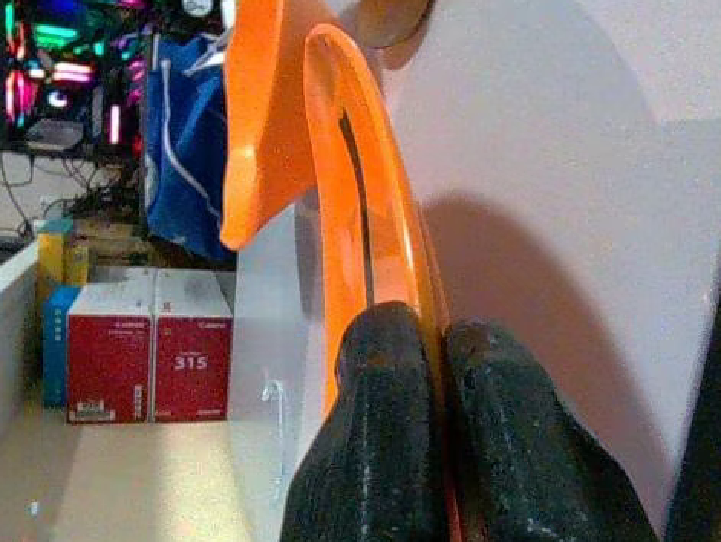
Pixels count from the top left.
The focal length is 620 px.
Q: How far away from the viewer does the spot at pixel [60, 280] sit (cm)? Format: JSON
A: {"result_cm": 89.7}
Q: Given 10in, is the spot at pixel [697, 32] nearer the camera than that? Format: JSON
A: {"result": true}
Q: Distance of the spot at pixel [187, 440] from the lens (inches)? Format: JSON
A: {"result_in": 31.2}
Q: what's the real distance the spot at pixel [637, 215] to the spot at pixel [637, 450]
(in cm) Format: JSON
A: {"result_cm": 4.8}
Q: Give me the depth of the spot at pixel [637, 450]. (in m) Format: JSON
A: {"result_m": 0.120}
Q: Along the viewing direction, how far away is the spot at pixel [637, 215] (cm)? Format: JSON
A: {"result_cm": 12.4}
